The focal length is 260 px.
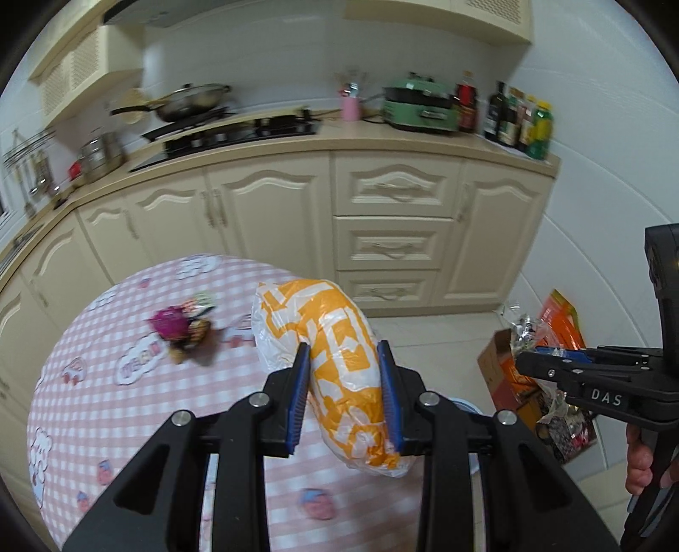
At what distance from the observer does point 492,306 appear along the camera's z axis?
3.748 feet

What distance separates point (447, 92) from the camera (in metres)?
0.63

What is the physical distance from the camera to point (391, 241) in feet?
2.90

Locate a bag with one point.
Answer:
(339, 365)

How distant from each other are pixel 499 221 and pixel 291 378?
0.98m

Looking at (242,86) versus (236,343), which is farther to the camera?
(242,86)

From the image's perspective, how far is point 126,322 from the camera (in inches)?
10.95

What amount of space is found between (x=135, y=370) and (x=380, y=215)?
76.7 cm

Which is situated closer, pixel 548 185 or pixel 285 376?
pixel 285 376

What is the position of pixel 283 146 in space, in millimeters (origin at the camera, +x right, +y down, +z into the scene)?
(-165, -389, 653)

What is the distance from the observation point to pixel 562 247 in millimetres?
690

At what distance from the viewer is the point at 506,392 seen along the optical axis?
2.425 feet

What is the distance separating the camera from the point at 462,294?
1.07 meters

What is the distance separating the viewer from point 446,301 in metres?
1.10

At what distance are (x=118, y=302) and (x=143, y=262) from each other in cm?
81.5

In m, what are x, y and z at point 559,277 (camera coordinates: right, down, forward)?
(0.798, -0.023, 0.717)

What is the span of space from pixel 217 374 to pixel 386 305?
0.94 m

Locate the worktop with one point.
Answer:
(105,381)

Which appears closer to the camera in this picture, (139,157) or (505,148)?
(505,148)
